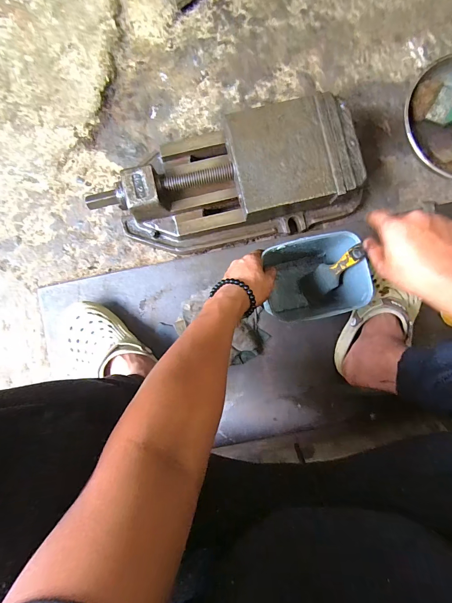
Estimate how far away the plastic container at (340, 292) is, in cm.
54.7
